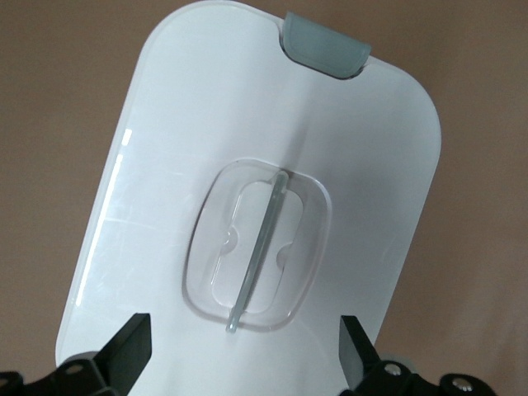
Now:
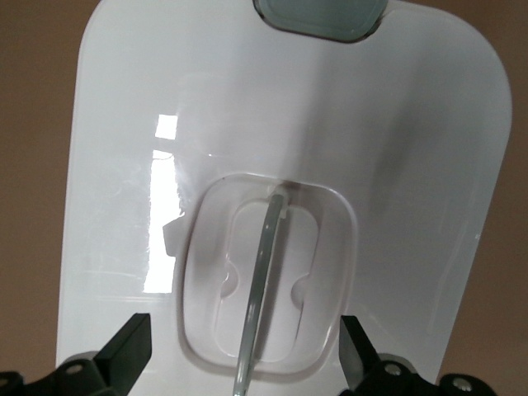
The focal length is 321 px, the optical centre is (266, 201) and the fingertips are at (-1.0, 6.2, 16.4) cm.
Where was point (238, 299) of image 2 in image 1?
[235, 257]
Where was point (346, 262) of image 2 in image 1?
[320, 237]
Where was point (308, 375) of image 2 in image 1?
[280, 328]
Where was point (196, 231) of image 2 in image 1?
[209, 200]
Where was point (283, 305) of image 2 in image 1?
[269, 266]
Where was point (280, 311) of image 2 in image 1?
[266, 270]
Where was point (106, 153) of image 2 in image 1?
[150, 129]
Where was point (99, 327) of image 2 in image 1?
[116, 270]
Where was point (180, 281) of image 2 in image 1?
[189, 240]
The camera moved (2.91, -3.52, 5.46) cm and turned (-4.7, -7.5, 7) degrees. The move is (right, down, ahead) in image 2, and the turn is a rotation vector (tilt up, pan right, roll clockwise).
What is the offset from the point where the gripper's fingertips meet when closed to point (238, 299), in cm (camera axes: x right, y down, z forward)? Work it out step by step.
In image 1: (235, 257)
Lens distortion: small
Without the rotation = (235, 257) rotated by (4.7, 7.5, -7) degrees = (283, 231)
Shift in y = 231 - 299 = -68 px
Pixels from centre = 231 - 201 = 30 px
Depth = (focal length * move down - pixels from centre * move ahead) / shift = (321 * (-3.52) - 30 * 5.46) / (-68) = (-1129.92 - 163.8) / (-68) = -1293.72 / (-68) = 19.0 cm
Right of the camera = (x - centre x) * depth / focal length = (238 - 266) * 19.0 / 321 = -1.7 cm
Down from the camera = (y - centre y) * depth / focal length = (299 - 201) * 19.0 / 321 = 5.8 cm
From the fingertips = (right, down, depth) - fingertips = (-1.7, 5.8, 19.0) - (-1.0, 6.2, 16.4) = (-0.7, -0.4, 2.6) cm
Between the fingers? no
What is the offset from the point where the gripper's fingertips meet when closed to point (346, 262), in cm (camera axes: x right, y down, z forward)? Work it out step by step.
In image 1: (320, 237)
Lens distortion: small
Without the rotation = (320, 237) rotated by (4.7, 7.5, -7) degrees = (366, 202)
Shift in y = 202 - 262 = -60 px
Pixels from centre = 202 - 201 = 1 px
Depth = (focal length * move down - pixels from centre * move ahead) / shift = (321 * (-3.52) - 1 * 5.46) / (-60) = (-1129.92 - 5.46) / (-60) = -1135.38 / (-60) = 18.9 cm
Right of the camera = (x - centre x) * depth / focal length = (346 - 266) * 18.9 / 321 = 4.7 cm
Down from the camera = (y - centre y) * depth / focal length = (262 - 201) * 18.9 / 321 = 3.6 cm
From the fingertips = (right, down, depth) - fingertips = (4.7, 3.6, 18.9) - (-1.0, 6.2, 16.4) = (5.7, -2.6, 2.5) cm
Between the fingers? no
